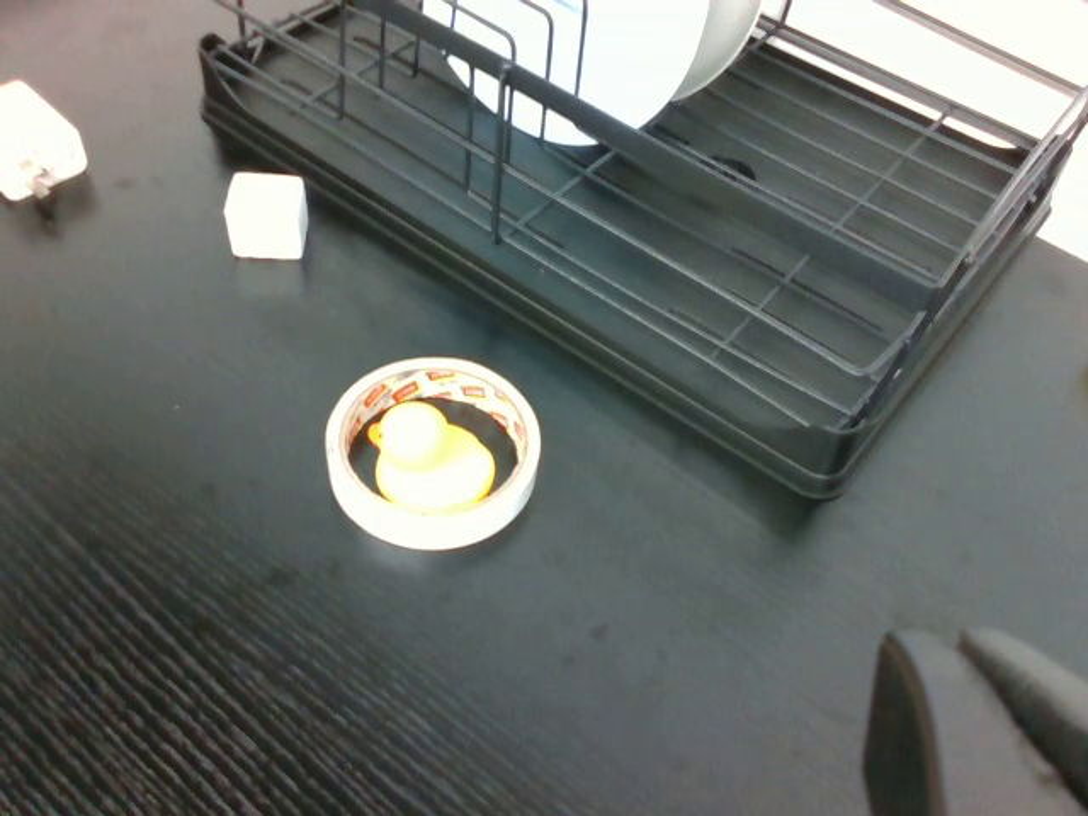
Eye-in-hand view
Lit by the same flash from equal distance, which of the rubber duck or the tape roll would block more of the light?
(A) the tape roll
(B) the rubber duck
A
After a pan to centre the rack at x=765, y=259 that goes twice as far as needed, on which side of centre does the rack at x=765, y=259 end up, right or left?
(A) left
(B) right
A
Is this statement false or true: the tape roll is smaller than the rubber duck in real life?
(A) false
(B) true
A
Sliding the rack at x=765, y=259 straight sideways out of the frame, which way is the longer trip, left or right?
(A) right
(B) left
B
